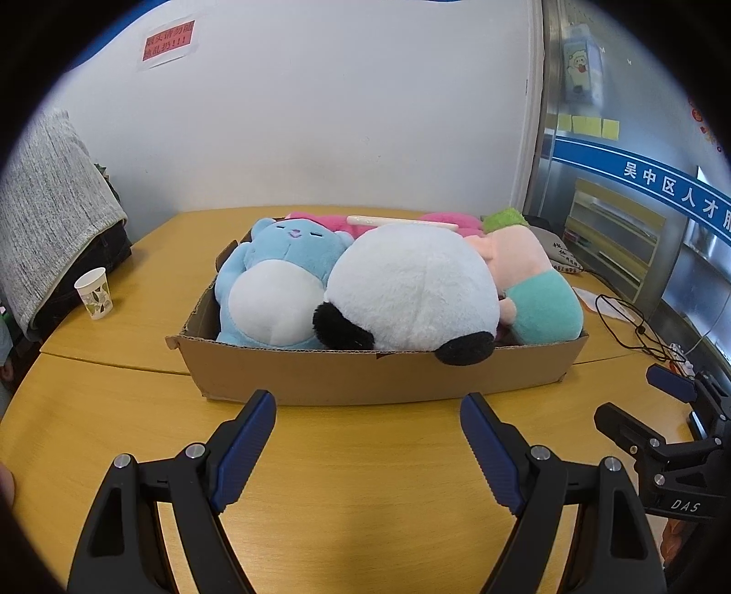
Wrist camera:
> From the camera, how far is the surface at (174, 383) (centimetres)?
25.4 centimetres
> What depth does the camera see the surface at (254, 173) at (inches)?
31.8 inches
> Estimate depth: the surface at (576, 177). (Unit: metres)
0.701 metres
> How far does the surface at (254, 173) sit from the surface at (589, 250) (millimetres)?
1163 millimetres
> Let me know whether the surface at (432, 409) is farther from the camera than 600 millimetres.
no
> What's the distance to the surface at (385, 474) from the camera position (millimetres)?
207 millimetres
